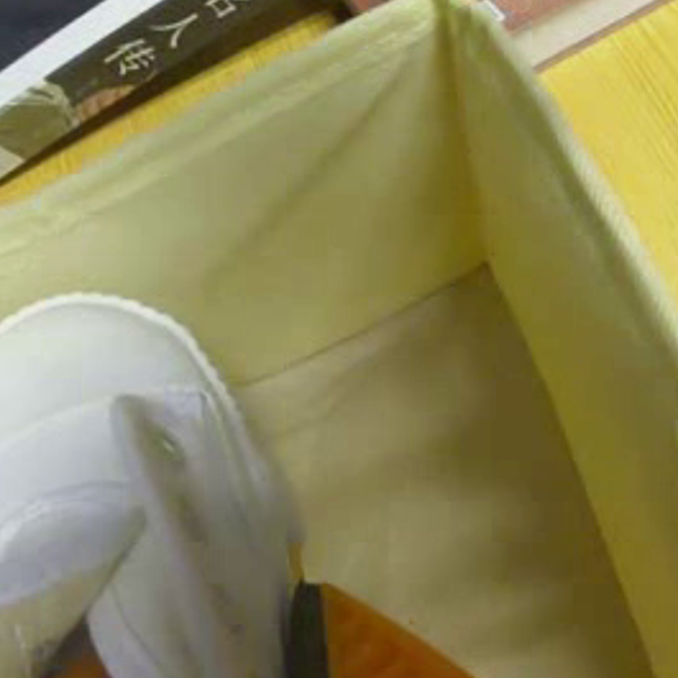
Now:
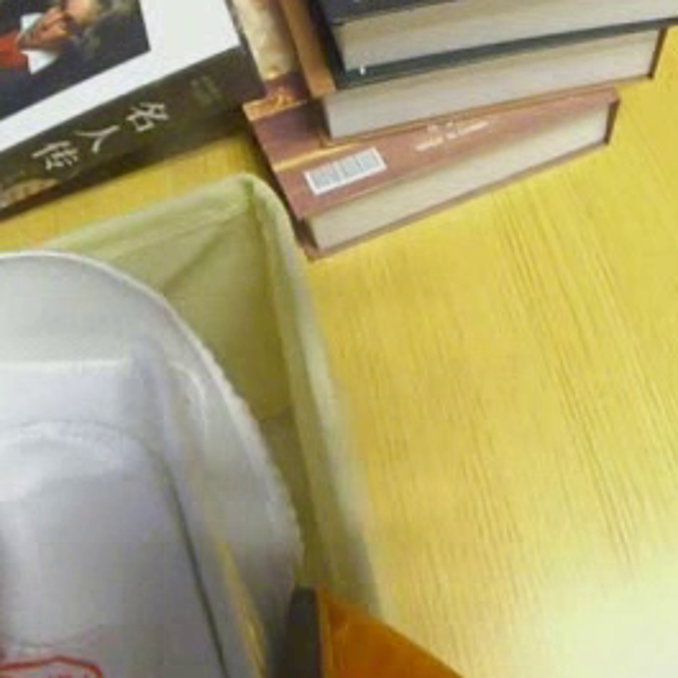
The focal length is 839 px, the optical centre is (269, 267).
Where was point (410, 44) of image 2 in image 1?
out of view
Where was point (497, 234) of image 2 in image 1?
[628, 84]
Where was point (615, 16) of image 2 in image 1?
out of view
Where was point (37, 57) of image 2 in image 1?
out of view
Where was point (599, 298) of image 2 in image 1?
out of view
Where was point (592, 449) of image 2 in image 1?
out of view
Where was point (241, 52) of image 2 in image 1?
out of view
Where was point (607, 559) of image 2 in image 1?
out of view
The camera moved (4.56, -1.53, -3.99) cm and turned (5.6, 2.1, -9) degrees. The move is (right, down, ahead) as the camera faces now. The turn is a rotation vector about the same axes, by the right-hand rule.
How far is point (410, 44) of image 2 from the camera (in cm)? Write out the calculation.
Same point in image 1: out of view, so can't triangulate
Estimated depth ≈ 32.4 cm
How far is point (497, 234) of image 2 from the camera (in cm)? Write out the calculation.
Same point in image 1: (628, 84)
Lens distortion: too large to triangulate
Estimated depth ≈ 38.7 cm
